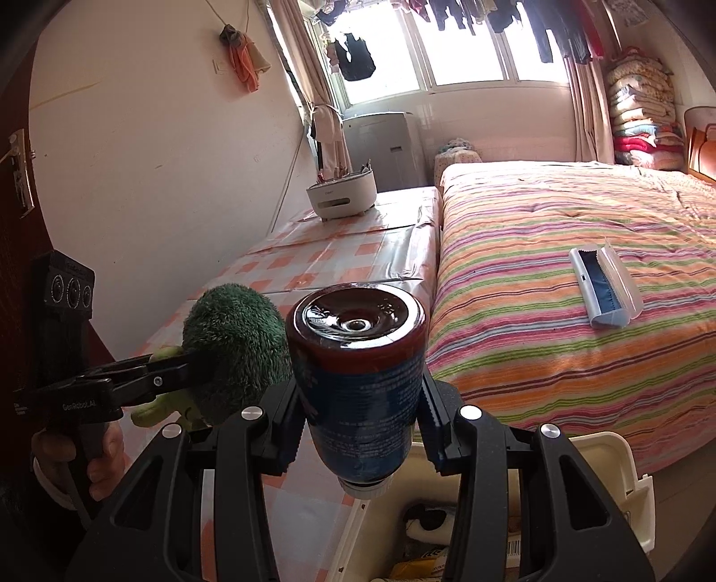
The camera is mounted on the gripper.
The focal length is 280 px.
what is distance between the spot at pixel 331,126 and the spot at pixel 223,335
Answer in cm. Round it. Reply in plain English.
The spot at pixel 331,126 and the spot at pixel 223,335 sit about 165 cm from each other.
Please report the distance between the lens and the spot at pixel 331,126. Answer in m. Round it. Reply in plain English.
Seen from the camera, the spot at pixel 331,126 lies at a depth of 1.43 m.
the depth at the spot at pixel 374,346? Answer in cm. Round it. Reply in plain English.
The z-distance from the camera to the spot at pixel 374,346 is 7 cm.
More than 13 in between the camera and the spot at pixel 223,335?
No.
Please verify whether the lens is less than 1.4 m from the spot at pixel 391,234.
Yes.
